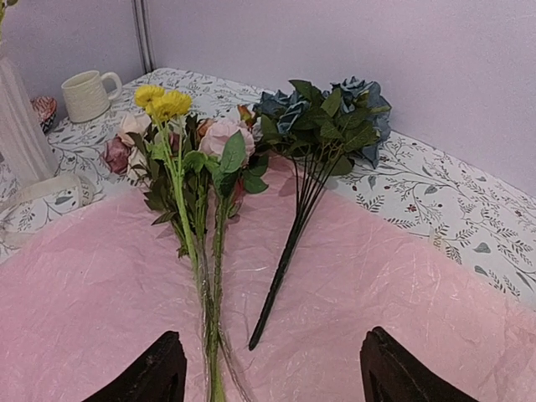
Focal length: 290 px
Compared to the vase, is the green leaf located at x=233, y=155 more to the left or to the right in this photo?
Answer: right
Vertically in the frame, which direction is the green leaf from the pink paper located at x=99, y=284: down or up?
Answer: up
In the wrist camera's frame, what's the left/right, up/down and forward/back translation from the cream mug located at x=86, y=98 to the green leaf located at x=233, y=155? (in inches) No need to be exact. Count right and up and forward as positive.
Answer: [13, -6, -6]
Would carrying the pink paper located at x=99, y=284 to the cream mug move it farther from the camera or closer to the camera?
Answer: farther
Toward which side of the frame must the pink paper located at x=99, y=284 be moved to get to the green leaf? Say left or right.
Answer: right
